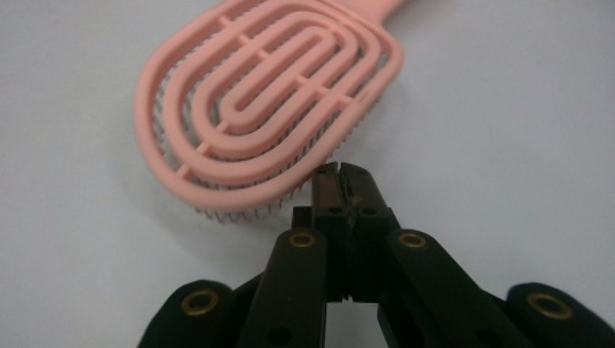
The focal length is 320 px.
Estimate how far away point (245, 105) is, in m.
0.114
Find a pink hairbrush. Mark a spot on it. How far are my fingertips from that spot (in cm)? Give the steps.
Where the fingertips would meet: at (331, 192), depth ≈ 11.2 cm
Pink hairbrush: at (266, 80), depth ≈ 11.8 cm
Forward = object depth − fingertip depth = 11.8 − 11.2 = 0.6 cm
Right of the fingertips ≈ -2.4 cm
Down from the fingertips ≈ -4.1 cm
Distance = √(forward² + right² + down²) = √(0.6² + (-2.4)² + (-4.1)²) = 4.8 cm
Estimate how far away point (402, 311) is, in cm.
6.4
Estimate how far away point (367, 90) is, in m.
0.122
